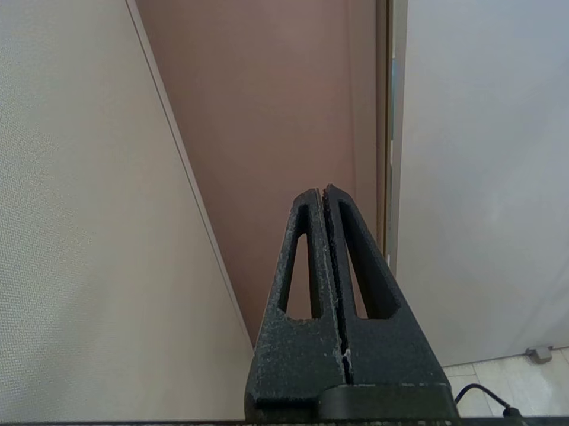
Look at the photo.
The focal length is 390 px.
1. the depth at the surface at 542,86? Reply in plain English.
Looking through the camera, the surface at 542,86 is about 0.474 metres away.
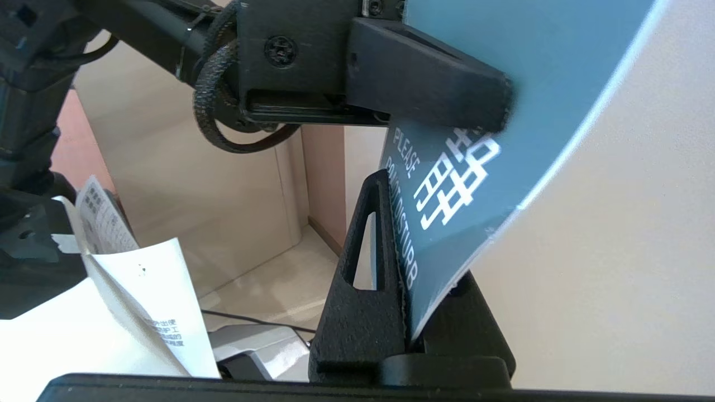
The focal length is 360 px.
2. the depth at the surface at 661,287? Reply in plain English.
Looking through the camera, the surface at 661,287 is about 0.368 metres away.
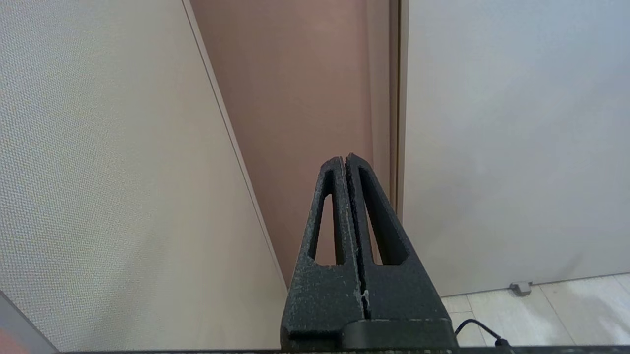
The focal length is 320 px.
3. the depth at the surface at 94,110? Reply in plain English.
Looking through the camera, the surface at 94,110 is about 0.239 metres away.
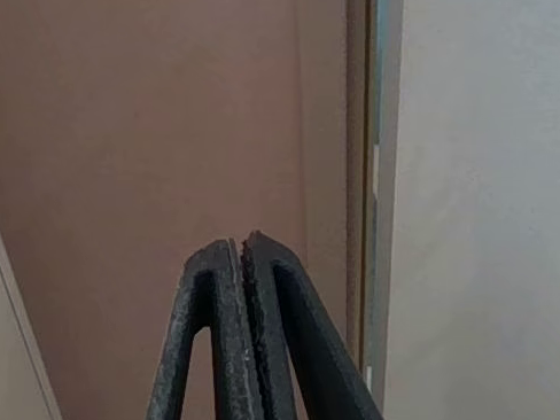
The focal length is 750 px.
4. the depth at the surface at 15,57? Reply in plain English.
Looking through the camera, the surface at 15,57 is about 0.580 metres away.
